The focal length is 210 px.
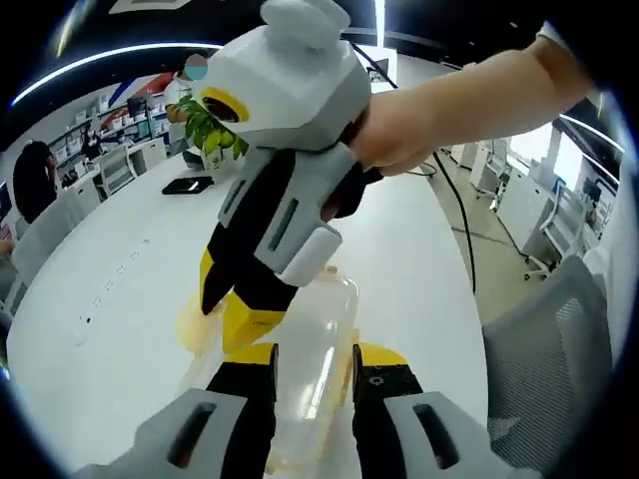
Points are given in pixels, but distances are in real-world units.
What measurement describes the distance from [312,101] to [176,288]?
0.981ft

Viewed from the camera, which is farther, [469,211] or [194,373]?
[469,211]

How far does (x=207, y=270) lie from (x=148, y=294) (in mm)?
215

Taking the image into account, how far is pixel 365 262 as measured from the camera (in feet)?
0.996

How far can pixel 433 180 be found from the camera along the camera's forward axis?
2862 millimetres

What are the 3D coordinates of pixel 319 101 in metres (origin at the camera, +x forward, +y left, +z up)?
(0.065, -0.001, 0.054)

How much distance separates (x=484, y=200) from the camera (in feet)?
8.257

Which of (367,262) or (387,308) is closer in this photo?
(387,308)

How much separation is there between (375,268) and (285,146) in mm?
236

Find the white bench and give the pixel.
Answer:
(120, 288)

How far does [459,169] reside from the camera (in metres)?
3.576

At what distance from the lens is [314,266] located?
9.9cm

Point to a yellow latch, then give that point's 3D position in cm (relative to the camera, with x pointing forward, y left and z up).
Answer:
(196, 324), at (14.2, 9.6, -6.2)

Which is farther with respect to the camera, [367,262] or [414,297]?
[367,262]

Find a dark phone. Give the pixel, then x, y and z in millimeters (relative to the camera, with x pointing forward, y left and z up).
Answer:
(188, 186), at (498, 360, 172)

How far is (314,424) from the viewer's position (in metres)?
0.143

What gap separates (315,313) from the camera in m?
0.239

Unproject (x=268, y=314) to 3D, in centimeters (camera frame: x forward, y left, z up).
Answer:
(10.5, 2.5, -3.5)

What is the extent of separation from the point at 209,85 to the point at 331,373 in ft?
0.781

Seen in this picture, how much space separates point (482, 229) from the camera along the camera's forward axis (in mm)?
1903

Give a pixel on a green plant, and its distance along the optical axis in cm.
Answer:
(212, 136), 41.7 cm
